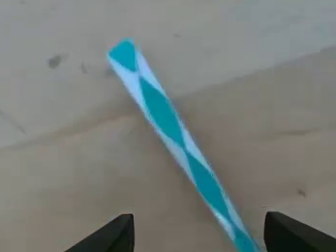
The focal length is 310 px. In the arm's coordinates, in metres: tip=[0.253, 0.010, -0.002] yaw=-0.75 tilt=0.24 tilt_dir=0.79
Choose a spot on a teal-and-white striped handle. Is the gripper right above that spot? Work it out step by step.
Teal-and-white striped handle: at (175, 126)
Going straight down, the gripper lands at: (194, 213)
Offset right in the image ≈ -0.007 m
Offset up in the image ≈ 0.033 m
Image right, in the arm's axes = (cos(yaw), sin(yaw)) = (cos(-0.75), sin(-0.75)) = (0.732, -0.682)
Image up, in the arm's axes = (-sin(yaw), cos(yaw)) = (0.682, 0.732)
Move = offset right · image right + offset up · image up = -0.007 · (0.732, -0.682) + 0.033 · (0.682, 0.732) = (0.017, 0.029) m
New position = tip + move = (0.253, 0.010) + (0.017, 0.029) = (0.270, 0.039) m
Length of the move = √(0.017² + 0.029²) = 0.034 m
Lined up (within 0.02 m)? 0.034 ≥ 0.02, so no
